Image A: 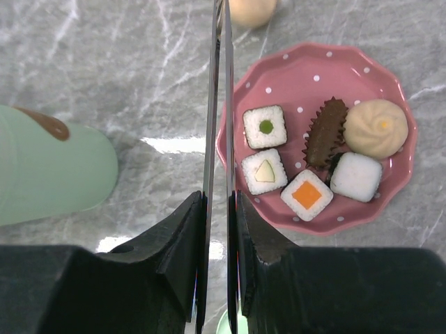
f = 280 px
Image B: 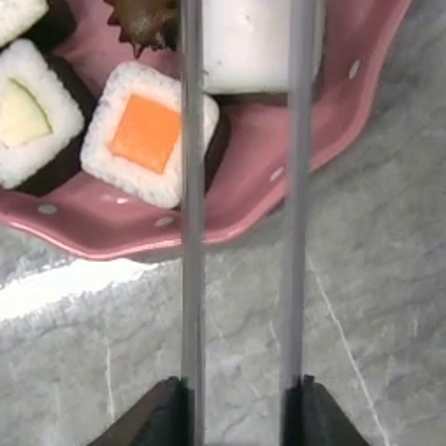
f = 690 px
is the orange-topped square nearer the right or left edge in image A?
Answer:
Right.
